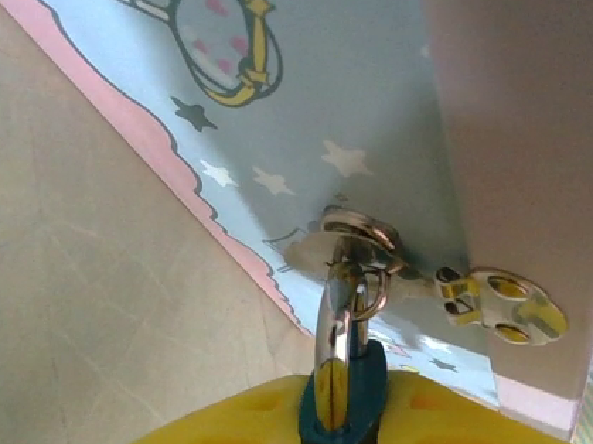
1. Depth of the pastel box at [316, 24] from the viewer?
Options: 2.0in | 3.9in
2.0in
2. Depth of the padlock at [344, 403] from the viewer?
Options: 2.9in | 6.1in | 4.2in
2.9in
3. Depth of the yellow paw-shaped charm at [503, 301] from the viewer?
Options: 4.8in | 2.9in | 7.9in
2.9in
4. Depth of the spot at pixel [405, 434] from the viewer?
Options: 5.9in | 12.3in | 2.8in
2.8in
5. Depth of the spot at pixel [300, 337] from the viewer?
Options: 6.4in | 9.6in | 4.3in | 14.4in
6.4in
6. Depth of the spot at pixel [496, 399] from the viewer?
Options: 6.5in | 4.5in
4.5in
